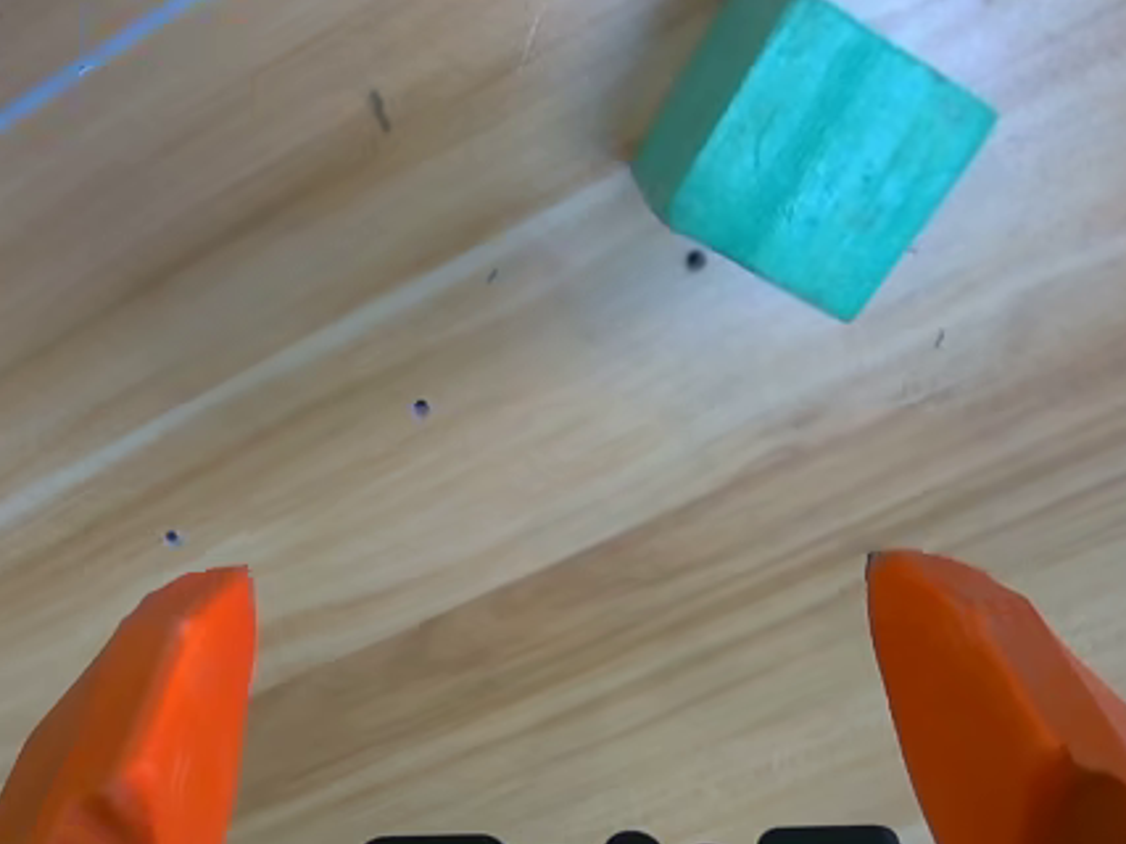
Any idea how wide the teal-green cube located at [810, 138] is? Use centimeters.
That'd be about 5.3 cm.
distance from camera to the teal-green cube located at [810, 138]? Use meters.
I'd estimate 0.165 m.
